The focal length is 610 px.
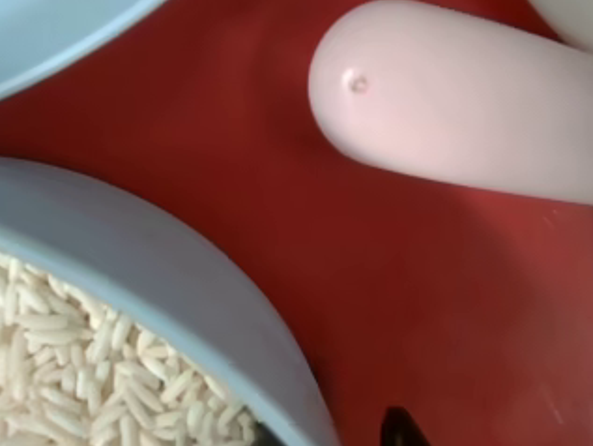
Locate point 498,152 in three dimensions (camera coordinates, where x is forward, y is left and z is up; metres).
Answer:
(0.077, -0.026, 0.009)

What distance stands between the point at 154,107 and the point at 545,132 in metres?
0.05

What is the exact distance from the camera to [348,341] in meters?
0.10

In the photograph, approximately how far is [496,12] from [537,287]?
0.147 feet

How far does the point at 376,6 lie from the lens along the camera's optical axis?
0.07 metres

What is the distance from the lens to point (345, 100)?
0.234 feet

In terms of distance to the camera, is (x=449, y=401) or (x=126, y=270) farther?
(x=449, y=401)

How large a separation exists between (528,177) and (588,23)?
22 millimetres

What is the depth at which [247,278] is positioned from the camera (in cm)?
9.6

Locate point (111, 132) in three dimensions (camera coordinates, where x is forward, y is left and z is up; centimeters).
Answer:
(9.0, 2.6, 1.3)

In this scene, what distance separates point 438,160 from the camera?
0.07 m

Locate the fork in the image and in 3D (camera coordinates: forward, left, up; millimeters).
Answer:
(554, 120), at (77, -34, 13)

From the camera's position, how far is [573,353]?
0.10 metres

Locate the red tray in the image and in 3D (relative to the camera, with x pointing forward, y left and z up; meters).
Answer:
(461, 334), at (0.101, -0.028, -0.019)

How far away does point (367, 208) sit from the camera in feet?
0.31

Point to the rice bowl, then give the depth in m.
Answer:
(107, 250), 0.070 m

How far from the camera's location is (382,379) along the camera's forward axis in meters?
0.10

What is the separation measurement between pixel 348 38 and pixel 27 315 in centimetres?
5.9
